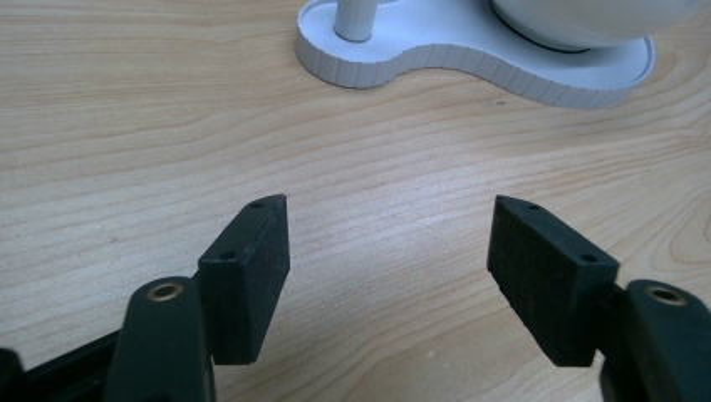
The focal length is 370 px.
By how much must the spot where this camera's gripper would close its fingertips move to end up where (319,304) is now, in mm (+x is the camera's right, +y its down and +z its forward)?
(-22, 29, 14)

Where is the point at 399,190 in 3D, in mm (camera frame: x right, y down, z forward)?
(19, -5, 160)

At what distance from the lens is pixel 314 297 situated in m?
0.129

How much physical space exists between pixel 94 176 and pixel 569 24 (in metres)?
0.228

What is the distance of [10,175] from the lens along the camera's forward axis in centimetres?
12.9

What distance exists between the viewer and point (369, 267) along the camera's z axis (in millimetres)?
139

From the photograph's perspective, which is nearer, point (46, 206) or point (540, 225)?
point (540, 225)

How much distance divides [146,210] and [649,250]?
221 millimetres

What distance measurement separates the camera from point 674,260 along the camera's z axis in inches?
6.77

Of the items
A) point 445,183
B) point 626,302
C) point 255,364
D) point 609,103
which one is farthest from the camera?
point 609,103

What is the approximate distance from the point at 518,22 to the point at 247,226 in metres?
0.203

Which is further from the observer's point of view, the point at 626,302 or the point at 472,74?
the point at 472,74

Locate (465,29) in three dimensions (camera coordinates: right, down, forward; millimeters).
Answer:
(64, -100, 211)

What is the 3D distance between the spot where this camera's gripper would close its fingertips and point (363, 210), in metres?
0.038

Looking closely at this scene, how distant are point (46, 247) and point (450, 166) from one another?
160 millimetres

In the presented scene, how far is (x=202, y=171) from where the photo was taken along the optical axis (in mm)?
145

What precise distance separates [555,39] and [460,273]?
0.493 ft

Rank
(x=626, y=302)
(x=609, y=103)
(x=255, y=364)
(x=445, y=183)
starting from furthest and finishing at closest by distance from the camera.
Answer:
(x=609, y=103) → (x=445, y=183) → (x=255, y=364) → (x=626, y=302)

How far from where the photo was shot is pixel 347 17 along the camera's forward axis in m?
0.178

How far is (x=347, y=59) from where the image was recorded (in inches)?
6.86

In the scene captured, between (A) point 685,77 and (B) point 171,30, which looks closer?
(B) point 171,30

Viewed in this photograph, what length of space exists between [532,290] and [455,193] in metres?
0.088

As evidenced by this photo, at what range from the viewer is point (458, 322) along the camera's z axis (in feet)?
0.442

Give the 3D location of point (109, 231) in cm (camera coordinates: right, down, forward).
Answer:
(-8.5, 1.1, 12.5)

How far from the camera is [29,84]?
0.149 m

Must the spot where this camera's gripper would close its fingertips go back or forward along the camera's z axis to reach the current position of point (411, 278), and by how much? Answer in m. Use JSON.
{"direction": "forward", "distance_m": 0.026}

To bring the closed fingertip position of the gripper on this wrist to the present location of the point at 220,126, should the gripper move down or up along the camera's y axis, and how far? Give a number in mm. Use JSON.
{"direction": "up", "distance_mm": 40}
